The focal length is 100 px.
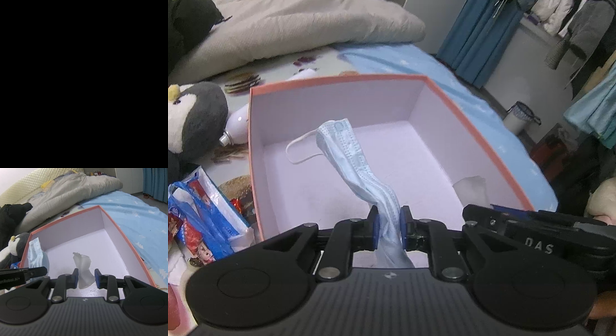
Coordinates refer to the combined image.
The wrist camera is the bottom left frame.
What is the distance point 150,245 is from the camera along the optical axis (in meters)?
0.29

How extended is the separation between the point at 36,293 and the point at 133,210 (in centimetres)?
53.4

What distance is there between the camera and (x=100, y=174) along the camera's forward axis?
53.48 inches

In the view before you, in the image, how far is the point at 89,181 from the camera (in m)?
0.78

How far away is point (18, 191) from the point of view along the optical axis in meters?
1.22

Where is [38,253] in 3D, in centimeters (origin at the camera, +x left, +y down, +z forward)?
(10.6, 0.3, 20.5)

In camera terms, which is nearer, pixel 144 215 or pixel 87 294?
pixel 87 294

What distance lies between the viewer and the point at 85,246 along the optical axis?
1.252 ft

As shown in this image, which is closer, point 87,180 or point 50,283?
point 50,283

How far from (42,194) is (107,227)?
3.799 feet

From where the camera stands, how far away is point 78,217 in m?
0.35

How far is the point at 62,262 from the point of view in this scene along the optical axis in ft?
1.20

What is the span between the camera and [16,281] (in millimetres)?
98

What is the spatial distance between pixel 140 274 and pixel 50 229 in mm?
349

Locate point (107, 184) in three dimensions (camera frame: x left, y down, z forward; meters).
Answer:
(-0.182, -0.537, 0.611)

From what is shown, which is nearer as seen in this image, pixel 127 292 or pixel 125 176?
pixel 127 292

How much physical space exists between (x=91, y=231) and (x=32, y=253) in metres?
0.28
